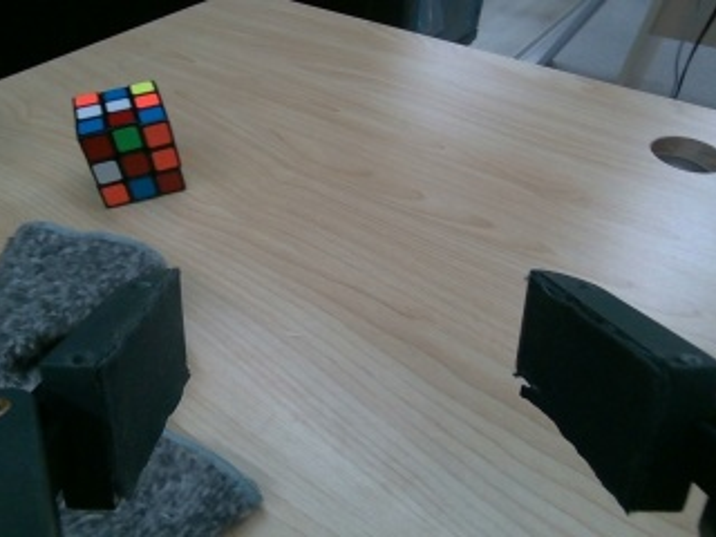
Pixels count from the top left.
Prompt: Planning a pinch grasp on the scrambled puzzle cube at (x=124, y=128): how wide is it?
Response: roughly 0.053 m

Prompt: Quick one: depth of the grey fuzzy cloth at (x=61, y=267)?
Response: roughly 0.214 m

